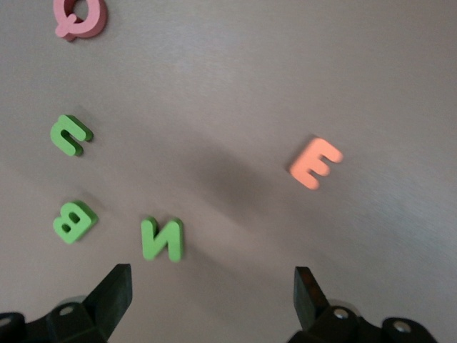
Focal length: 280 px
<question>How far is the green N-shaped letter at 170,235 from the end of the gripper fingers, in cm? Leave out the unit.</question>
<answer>5.8</answer>
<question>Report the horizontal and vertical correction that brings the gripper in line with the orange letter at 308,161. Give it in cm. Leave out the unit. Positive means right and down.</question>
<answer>6.3, -6.9</answer>
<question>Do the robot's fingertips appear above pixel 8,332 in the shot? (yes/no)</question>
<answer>Yes</answer>
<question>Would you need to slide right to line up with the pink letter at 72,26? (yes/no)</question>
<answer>No</answer>
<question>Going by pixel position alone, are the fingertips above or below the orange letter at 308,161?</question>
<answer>Below</answer>
